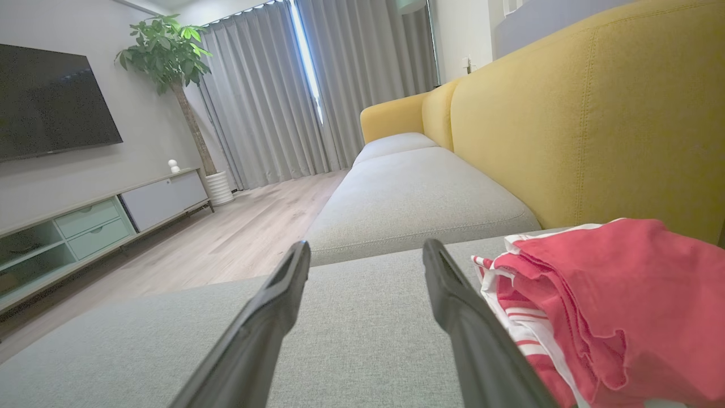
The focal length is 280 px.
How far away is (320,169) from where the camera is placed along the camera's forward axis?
3806 mm

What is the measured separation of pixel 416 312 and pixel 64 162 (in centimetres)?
283.3

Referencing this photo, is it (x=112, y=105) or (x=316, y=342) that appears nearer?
(x=316, y=342)

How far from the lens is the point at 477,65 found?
181.4cm

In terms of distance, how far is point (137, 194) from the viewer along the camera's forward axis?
2135 mm

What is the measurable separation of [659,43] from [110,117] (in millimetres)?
3235

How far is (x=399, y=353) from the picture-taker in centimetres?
25.1

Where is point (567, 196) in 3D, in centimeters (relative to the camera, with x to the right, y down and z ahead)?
(39.4, -5.8, 53.1)

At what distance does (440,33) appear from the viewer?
2678 mm

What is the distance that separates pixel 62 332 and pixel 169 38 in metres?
3.264

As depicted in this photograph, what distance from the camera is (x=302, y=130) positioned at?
3648 millimetres

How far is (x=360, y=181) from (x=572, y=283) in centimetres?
89.6

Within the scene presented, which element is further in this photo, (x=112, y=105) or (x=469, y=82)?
(x=112, y=105)

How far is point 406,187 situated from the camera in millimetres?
807

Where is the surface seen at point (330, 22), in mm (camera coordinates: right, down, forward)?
(-375, -2355, 3170)

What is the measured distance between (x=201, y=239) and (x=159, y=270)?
44.8 centimetres

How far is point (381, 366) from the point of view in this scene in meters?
0.241

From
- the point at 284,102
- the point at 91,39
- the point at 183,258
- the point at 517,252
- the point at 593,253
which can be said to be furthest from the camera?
the point at 284,102

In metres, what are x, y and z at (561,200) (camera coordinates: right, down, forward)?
(0.392, -0.051, 0.546)

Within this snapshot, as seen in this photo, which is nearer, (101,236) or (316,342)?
(316,342)

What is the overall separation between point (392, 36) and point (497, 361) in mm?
3822

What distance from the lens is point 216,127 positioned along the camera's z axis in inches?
146.70

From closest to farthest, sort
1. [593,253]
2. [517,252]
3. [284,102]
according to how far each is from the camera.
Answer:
[593,253] → [517,252] → [284,102]
